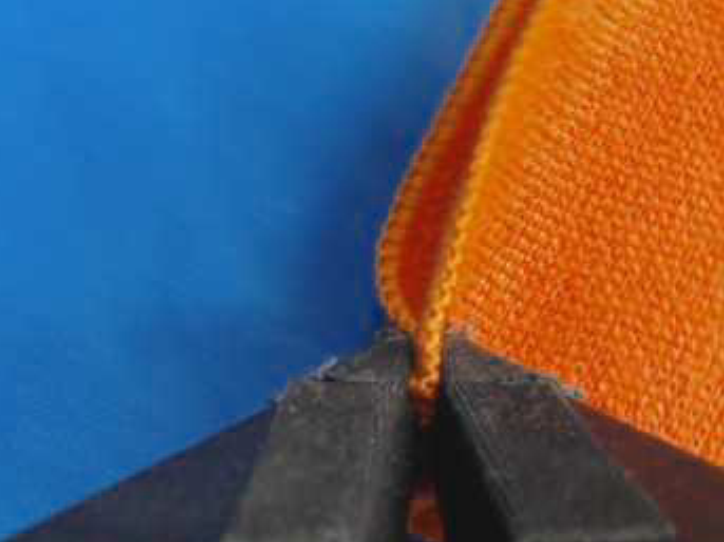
[request] Tell me the distance between the camera and the spot at pixel [714, 216].
[reply] approximately 16.9 centimeters
[request] Answer this for the image: the spot at pixel [421, 138] closer to the camera than the spot at pixel [718, 429]? Answer yes or no.
[reply] no
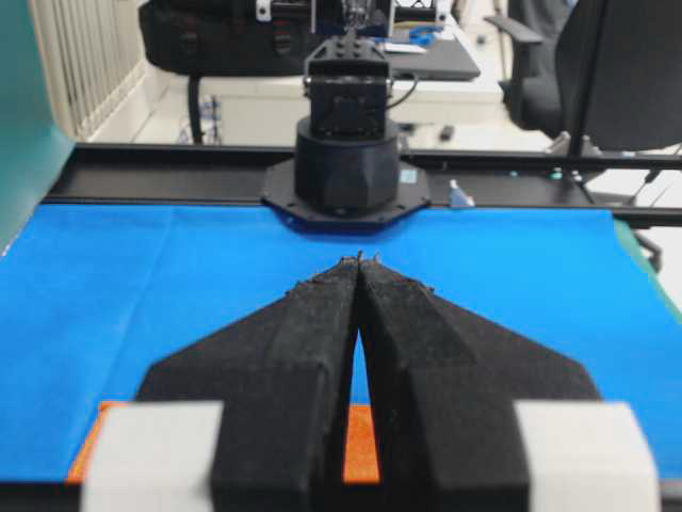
[request] Tell me the distance between the camera and the spot at pixel [426, 363].
[reply] approximately 9.6 centimeters
[request] Answer this for the image: the spot at pixel [318, 400] closer to the camera than the spot at pixel [164, 216]? Answer yes or no.
[reply] yes
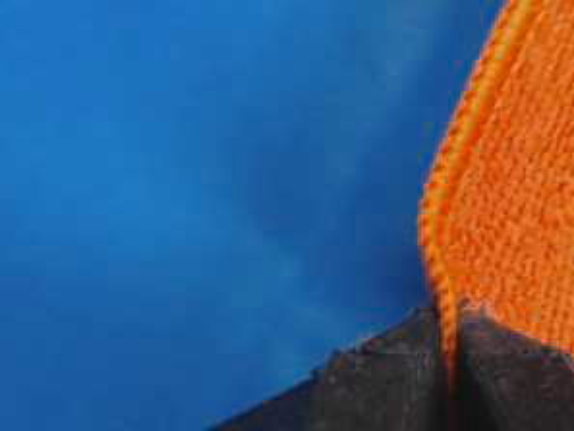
[request] Tell me the distance between the camera and the spot at pixel [261, 145].
[reply] approximately 23.5 centimeters
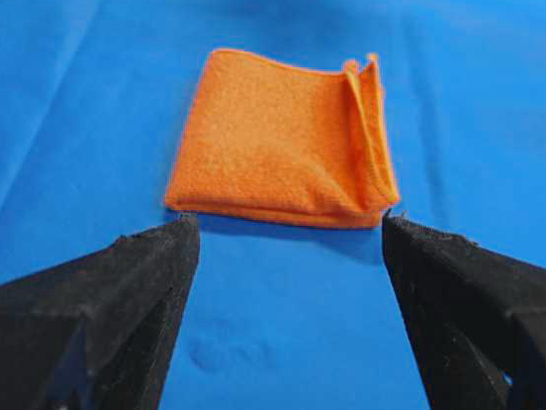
[request] Tell me the distance between the camera and the spot at pixel [358, 102].
[reply] approximately 42.5 centimeters
